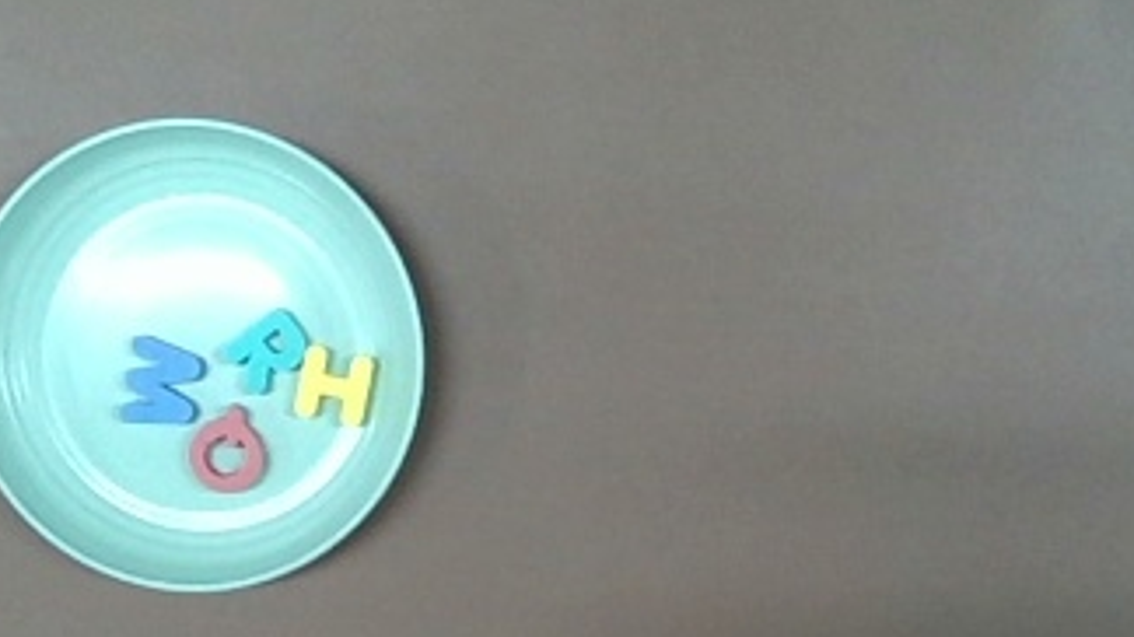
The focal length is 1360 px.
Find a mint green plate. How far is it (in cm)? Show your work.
Pixel: (187, 309)
Edges: (190, 120), (190, 589)
Size in pixels = 589 - 120 = 469 px
Real size ≈ 19.9 cm
Distance from the camera = focal length * real size / size in pixels = 1360 * 19.9 / 469 = 57.7 cm
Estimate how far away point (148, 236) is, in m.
0.588
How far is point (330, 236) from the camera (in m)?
0.581
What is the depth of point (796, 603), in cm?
61.0
